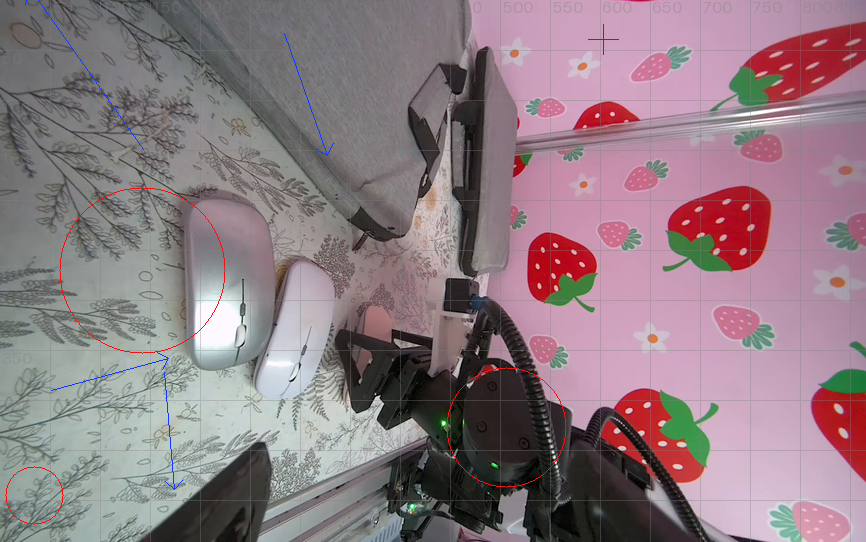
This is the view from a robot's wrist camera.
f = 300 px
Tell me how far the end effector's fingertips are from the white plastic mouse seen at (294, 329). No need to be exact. 19 cm.
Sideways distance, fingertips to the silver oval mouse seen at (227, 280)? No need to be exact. 13 cm left.
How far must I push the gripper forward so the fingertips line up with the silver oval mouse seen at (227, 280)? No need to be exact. 11 cm.
